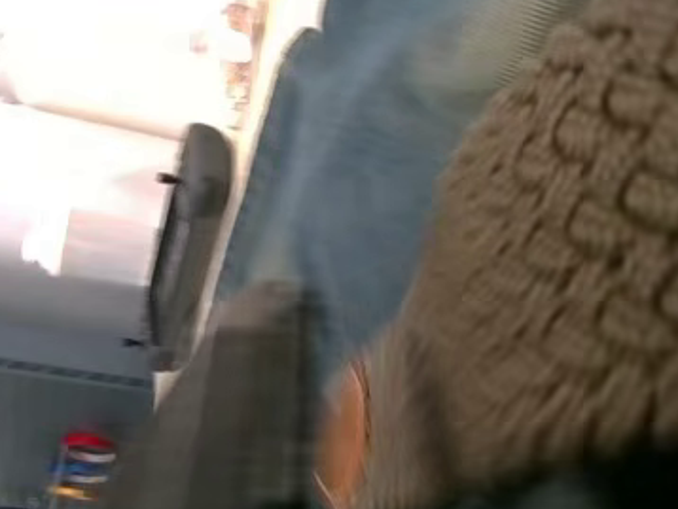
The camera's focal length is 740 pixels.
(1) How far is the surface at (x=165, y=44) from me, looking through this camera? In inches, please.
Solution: ~29.3 in
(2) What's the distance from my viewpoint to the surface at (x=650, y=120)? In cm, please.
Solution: ~6.6 cm
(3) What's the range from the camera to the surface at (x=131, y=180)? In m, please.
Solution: ~0.915 m
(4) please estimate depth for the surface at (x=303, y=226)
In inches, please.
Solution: ~10.0 in
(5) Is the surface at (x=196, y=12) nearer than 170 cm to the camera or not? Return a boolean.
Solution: True
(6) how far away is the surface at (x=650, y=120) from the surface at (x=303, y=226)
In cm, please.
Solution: ~19.3 cm
